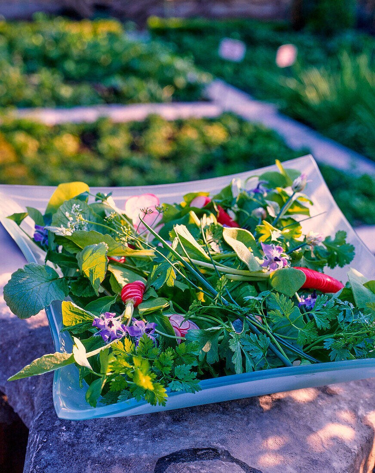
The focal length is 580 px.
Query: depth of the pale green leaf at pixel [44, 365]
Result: Its depth is about 45.1 cm.
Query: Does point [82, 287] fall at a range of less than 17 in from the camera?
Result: no
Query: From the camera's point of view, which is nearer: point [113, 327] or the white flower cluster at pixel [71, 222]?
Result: Should be point [113, 327].
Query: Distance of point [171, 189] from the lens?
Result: 72.9 cm or so.
